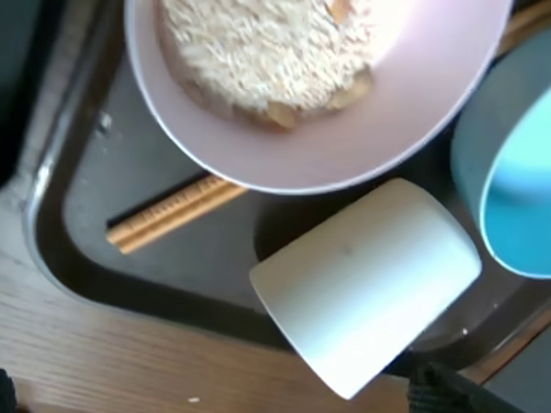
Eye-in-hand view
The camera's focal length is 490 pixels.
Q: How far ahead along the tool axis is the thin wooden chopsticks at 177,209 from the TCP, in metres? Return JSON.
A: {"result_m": 0.141}
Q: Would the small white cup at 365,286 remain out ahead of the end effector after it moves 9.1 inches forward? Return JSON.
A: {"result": false}
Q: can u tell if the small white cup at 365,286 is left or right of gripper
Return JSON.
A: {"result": "right"}
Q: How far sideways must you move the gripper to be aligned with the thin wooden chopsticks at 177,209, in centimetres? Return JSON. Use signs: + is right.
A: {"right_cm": -1.5}
